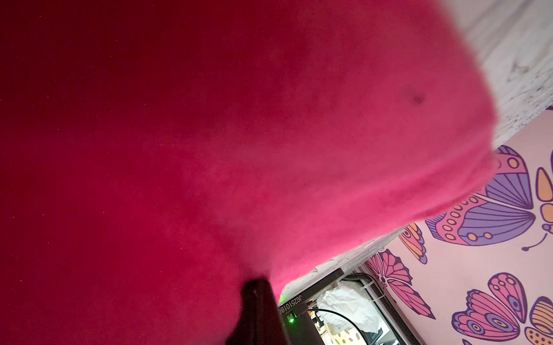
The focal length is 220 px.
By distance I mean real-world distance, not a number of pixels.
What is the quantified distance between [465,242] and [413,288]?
0.180m

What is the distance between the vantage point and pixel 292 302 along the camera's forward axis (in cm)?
29.8

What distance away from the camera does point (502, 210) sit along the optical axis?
338mm

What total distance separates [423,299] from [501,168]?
1.035 feet

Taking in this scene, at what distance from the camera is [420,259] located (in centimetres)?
47.9

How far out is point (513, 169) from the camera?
0.315 m

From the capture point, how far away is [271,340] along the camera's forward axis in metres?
0.064

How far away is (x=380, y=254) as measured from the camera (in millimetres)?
575

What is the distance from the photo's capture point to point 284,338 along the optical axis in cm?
6.5

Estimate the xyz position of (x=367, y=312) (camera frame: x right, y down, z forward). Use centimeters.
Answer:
(23.7, 34.4, 60.5)

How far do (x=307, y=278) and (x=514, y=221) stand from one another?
301 mm

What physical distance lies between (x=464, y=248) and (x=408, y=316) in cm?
26.0

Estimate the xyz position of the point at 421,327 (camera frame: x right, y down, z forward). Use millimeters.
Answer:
(328, 330, 535)

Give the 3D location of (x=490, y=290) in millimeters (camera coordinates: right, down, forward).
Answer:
(341, 177, 385)

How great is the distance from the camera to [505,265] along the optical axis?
1.167 feet

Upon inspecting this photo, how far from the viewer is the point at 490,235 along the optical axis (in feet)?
1.182

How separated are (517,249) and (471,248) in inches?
2.18
